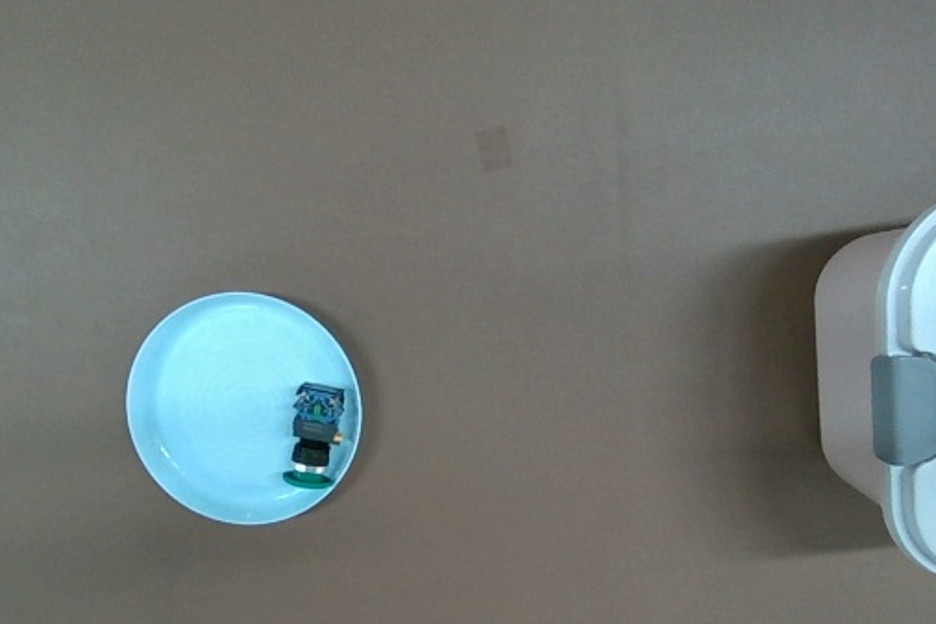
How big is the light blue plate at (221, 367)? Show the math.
True size ≈ 18.2 cm
Opposite edges: (126, 408), (359, 408)
Size in the image = 359 - 126 = 233 px
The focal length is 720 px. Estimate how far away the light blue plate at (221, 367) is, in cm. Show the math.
Depth = focal length · true size / size in the image = 720 · 18.2 / 233 = 56.2 cm
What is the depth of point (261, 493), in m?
0.584
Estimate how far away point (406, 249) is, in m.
0.548
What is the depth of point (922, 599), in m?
0.588
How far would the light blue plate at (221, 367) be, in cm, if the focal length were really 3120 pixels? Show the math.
Depth = focal length · true size / size in the image = 3120 · 18.2 / 233 = 243.7 cm
